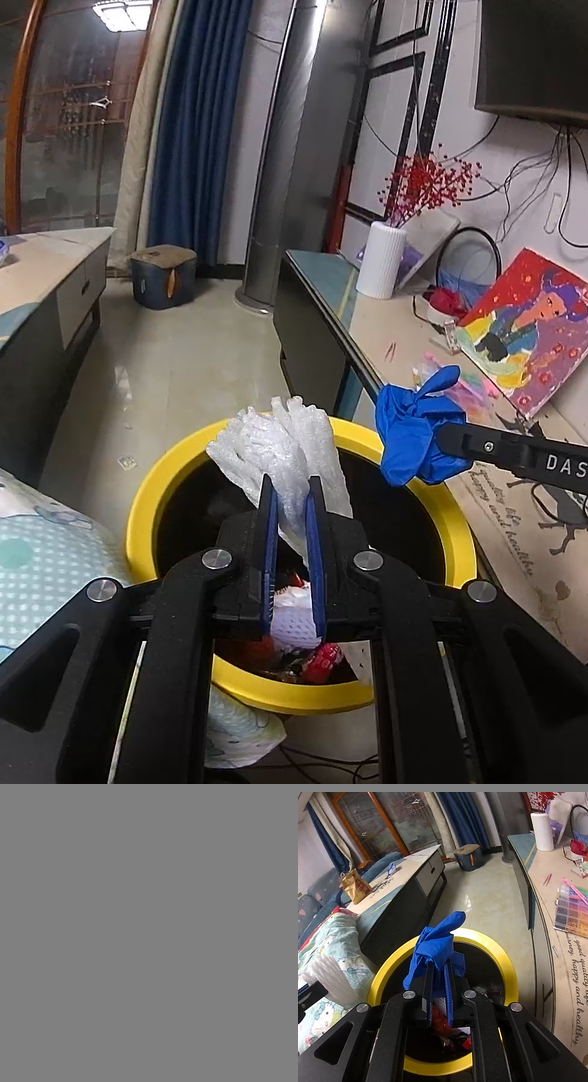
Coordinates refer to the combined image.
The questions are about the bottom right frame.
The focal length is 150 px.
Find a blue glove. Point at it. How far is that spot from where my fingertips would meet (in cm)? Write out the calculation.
Where the fingertips would meet: pixel (436, 972), depth ≈ 12.9 cm
Blue glove: pixel (438, 951), depth ≈ 11.3 cm
Forward = object depth - fingertip depth = 11.3 - 12.9 = -1.6 cm
Right of the fingertips ≈ 0.1 cm
Down from the fingertips ≈ -2.1 cm
Total distance = √(forward² + right² + down²) = √((-1.6)² + 0.1² + (-2.1)²) = 2.6 cm
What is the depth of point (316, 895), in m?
2.175
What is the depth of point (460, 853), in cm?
144.6
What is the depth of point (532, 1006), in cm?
47.6
